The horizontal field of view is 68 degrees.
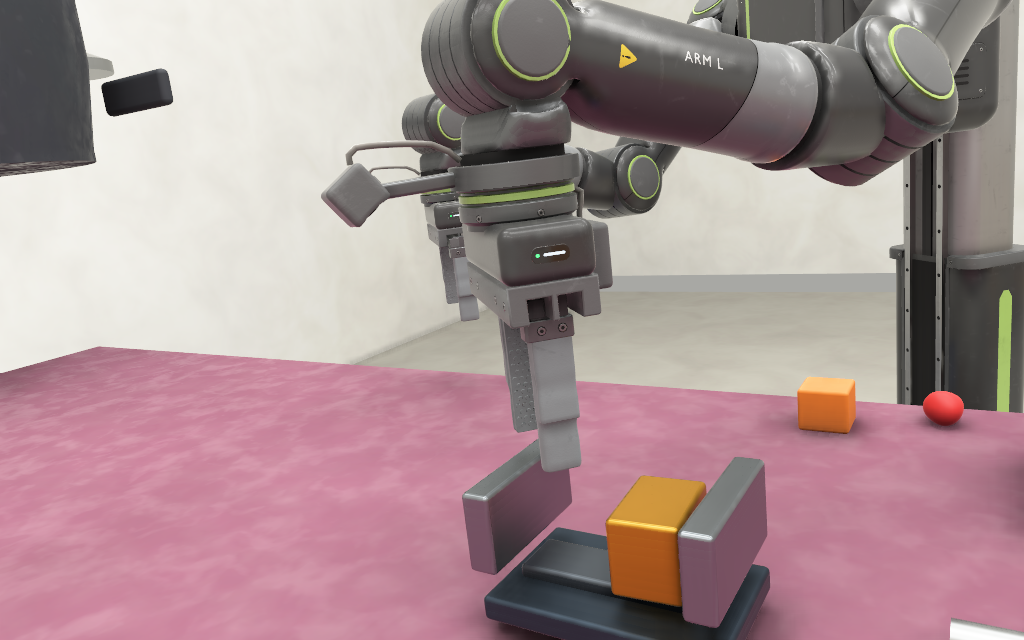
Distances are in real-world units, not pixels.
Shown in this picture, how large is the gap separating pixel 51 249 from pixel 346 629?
3193 millimetres

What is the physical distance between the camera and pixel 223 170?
375.5 centimetres

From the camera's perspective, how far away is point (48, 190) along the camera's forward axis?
3066 millimetres

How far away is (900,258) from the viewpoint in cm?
110.9

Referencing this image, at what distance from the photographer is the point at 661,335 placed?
14.466 ft

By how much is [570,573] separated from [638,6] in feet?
20.018

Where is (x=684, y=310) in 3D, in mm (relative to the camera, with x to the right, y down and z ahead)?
(1124, -62, 4968)

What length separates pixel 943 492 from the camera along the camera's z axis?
21.31 inches

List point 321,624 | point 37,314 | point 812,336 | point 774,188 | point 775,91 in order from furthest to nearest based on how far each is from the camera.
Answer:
point 774,188, point 812,336, point 37,314, point 321,624, point 775,91

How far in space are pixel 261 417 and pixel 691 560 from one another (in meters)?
0.653

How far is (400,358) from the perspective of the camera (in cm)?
455.7

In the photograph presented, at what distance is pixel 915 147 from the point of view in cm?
51.0

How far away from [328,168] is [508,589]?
13.666ft

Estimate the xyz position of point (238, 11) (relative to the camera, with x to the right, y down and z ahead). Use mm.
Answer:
(-1366, -1541, 3809)

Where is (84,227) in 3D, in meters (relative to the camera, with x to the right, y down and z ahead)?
(-1.788, -0.387, 3.190)

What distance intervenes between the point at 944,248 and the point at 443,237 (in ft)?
2.242

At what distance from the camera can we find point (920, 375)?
1.109m

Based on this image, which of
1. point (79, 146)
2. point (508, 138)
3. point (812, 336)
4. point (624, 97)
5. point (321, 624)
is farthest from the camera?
point (812, 336)

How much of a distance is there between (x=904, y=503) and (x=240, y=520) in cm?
50.6

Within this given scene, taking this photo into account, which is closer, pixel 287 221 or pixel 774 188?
pixel 287 221

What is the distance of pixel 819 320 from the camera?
14.263ft

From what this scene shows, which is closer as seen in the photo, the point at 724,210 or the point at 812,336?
the point at 812,336

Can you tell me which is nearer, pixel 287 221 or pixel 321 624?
pixel 321 624
